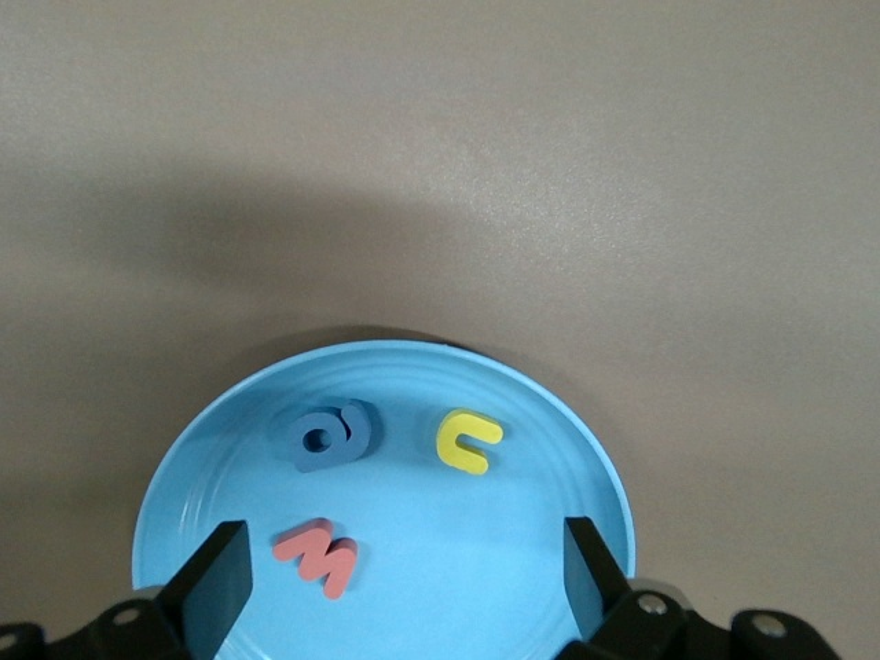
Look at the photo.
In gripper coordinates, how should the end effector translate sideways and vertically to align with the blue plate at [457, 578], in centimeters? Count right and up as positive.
[1.7, -5.5]
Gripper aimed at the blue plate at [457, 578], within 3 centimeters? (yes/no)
No
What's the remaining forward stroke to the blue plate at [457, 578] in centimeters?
6.1
